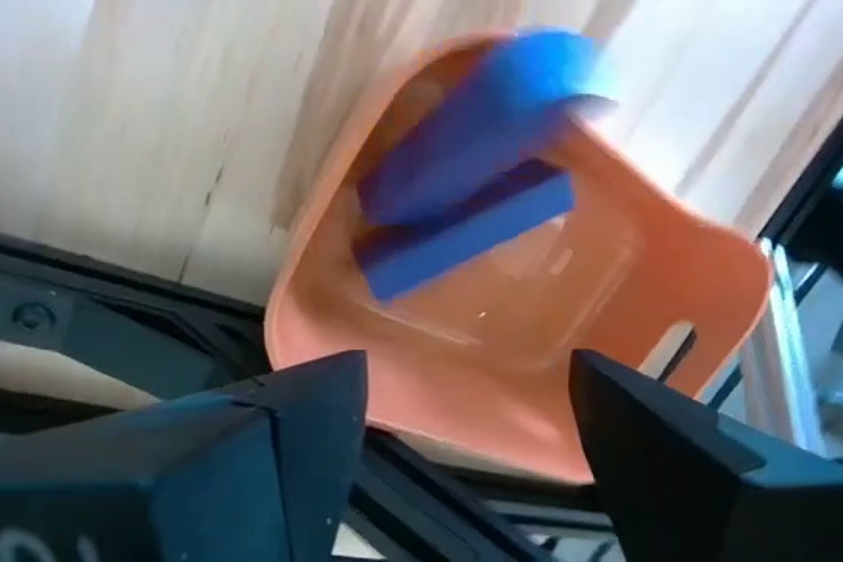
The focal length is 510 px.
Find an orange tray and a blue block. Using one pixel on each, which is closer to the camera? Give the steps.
Orange tray: at (628, 267), depth ≈ 20.7 cm
Blue block: at (420, 250), depth ≈ 16.4 cm
Compare the depths: 16.4 < 20.7
Closer: blue block
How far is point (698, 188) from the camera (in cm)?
23.0
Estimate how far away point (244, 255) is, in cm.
17.3
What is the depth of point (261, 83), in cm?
15.3
